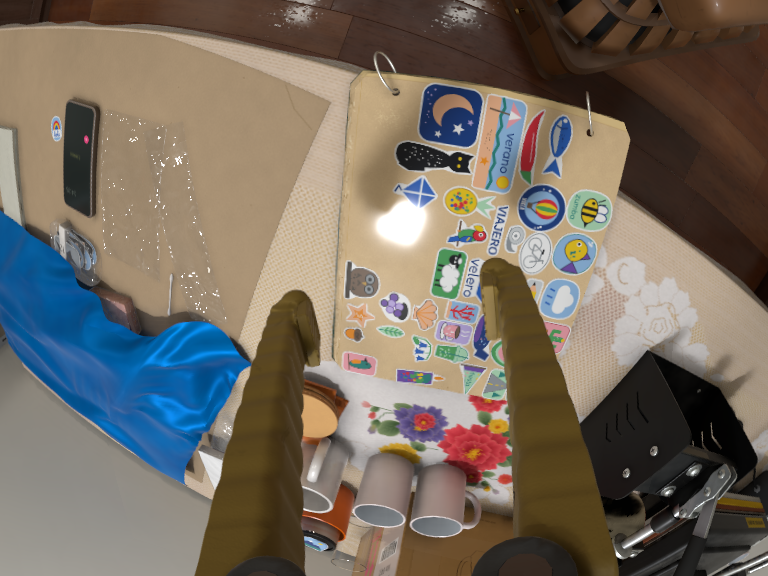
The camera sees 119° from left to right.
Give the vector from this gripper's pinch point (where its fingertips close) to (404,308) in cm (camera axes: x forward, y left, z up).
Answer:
(14.7, -1.2, -1.0)

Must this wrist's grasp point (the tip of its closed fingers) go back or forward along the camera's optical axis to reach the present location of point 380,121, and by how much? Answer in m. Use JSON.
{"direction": "forward", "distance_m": 0.061}

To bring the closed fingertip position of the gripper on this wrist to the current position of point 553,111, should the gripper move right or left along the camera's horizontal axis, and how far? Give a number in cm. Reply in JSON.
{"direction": "right", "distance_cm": 13.2}

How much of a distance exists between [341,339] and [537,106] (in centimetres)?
31.3

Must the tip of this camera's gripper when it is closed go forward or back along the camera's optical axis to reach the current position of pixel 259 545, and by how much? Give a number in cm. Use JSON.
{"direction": "back", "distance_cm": 17.1}

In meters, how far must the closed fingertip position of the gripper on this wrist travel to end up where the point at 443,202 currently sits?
0.130

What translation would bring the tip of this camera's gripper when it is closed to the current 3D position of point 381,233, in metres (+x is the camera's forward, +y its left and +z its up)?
(0.112, 0.011, 0.062)

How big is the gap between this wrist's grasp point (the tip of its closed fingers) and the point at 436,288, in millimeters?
136

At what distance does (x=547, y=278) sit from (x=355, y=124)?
228 mm

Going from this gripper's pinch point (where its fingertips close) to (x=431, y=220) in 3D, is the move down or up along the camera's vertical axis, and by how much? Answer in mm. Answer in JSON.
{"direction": "up", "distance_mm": 72}

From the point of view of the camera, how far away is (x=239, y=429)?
10.6 centimetres

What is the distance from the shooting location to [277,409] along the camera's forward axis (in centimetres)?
11.5

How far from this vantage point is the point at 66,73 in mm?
310

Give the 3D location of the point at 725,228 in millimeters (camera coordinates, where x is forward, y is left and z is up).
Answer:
(893, -1194, 208)

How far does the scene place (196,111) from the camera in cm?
32.0

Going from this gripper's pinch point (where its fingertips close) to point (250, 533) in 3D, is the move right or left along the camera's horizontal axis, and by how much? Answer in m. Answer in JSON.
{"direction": "left", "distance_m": 0.038}

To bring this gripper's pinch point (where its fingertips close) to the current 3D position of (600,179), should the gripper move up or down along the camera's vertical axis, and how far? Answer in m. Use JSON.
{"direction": "up", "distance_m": 0.107}

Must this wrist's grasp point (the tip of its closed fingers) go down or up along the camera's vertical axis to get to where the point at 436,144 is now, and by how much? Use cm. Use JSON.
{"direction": "up", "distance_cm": 13.3}

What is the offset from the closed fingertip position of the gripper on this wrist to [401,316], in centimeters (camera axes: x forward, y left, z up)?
(15.2, -1.0, -1.9)
